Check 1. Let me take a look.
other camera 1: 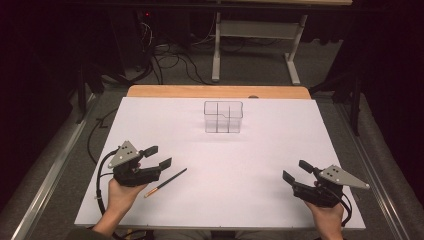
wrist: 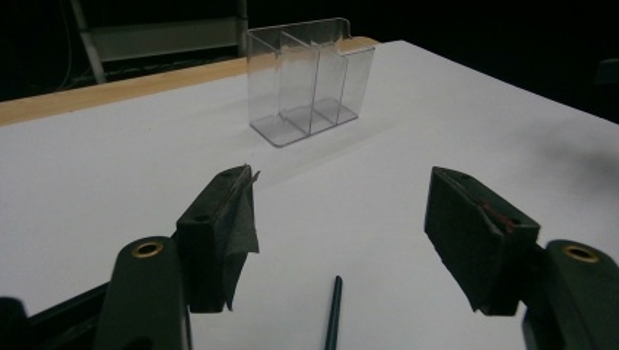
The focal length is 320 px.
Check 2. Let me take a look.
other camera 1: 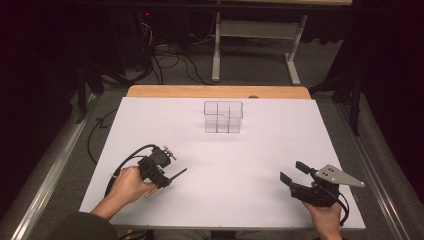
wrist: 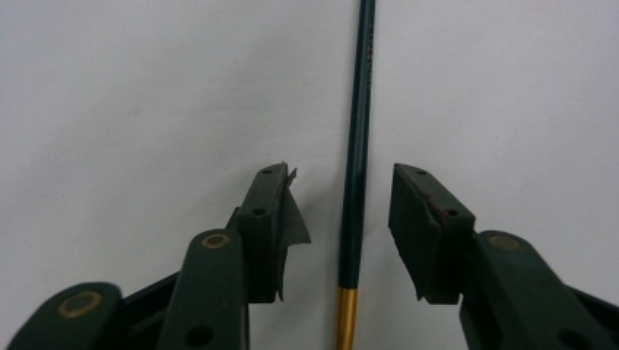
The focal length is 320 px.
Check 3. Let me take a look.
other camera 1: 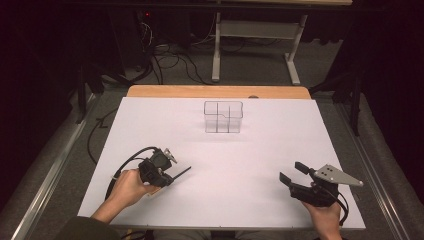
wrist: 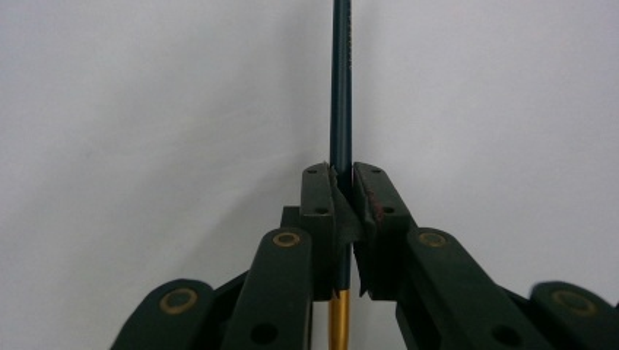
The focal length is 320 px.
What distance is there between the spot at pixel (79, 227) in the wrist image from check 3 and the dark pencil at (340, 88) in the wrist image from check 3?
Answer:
~11 cm
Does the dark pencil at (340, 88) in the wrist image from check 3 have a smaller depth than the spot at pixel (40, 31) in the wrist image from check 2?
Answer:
Yes
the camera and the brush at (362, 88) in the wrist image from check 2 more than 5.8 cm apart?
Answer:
Yes
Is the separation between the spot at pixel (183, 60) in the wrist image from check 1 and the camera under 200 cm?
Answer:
Yes
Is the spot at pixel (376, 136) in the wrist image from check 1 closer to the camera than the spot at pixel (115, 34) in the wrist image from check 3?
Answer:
No
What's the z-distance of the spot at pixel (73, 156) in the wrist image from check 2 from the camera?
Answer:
~12 cm
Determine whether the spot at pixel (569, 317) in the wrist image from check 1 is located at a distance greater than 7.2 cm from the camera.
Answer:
No
